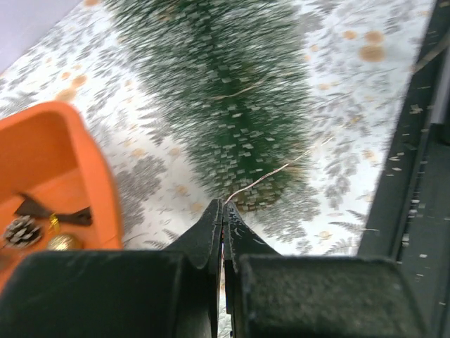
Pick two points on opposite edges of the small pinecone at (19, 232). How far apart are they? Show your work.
Physical span ~ 3.5 cm
Opposite edges: (14, 221), (27, 246)
Apparent span = sqrt((27 - 14)**2 + (246 - 221)**2) = 28 px
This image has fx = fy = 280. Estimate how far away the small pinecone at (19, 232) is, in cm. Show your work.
Distance from the camera = focal length * physical span / apparent span = 280 * 3.5 / 28 = 35.0 cm
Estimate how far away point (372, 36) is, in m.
0.46
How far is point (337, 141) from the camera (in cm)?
37.6
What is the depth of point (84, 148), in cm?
28.7
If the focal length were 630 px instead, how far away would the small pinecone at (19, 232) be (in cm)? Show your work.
Distance from the camera = focal length * physical span / apparent span = 630 * 3.5 / 28 = 78.8 cm
